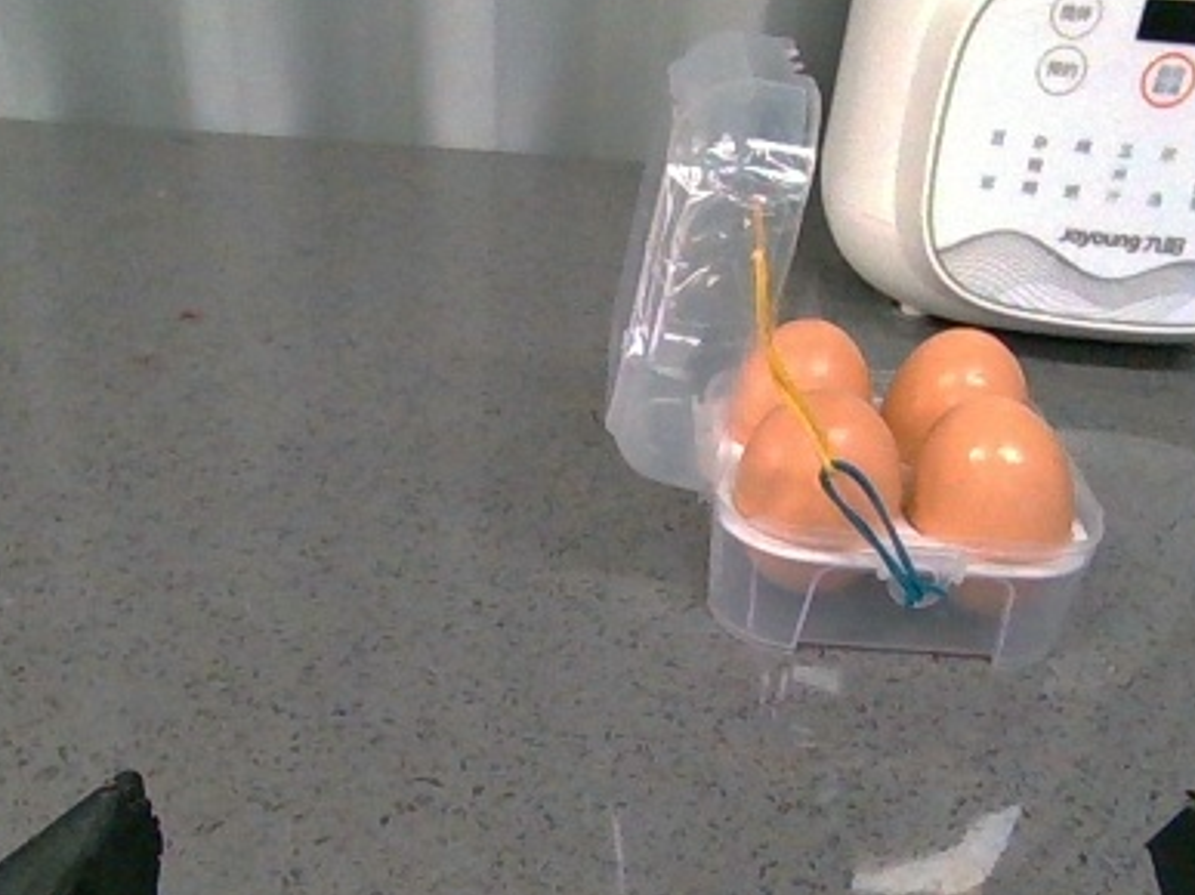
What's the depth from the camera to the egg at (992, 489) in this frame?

~306 mm

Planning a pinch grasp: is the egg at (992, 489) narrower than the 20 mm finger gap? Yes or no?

no

